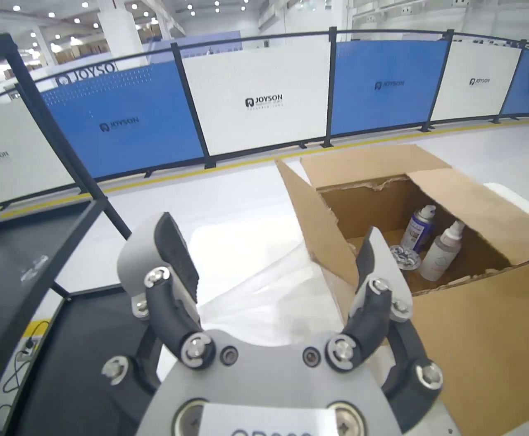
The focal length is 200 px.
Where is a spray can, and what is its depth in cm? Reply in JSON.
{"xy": [418, 232], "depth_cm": 37.9}
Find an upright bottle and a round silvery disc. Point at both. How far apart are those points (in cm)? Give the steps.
Upright bottle: pixel (442, 256), depth ~ 32.2 cm
Round silvery disc: pixel (405, 256), depth ~ 35.3 cm
Offset across the image ~ 4.7 cm
Depth offset = 35.3 - 32.2 = 3.1 cm
Total distance = sqrt(offset across the image**2 + depth offset**2) = sqrt(4.7**2 + 3.1**2) = 5.6 cm
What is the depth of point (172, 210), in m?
1.794
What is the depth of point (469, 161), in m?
1.875
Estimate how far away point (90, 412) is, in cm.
40.9
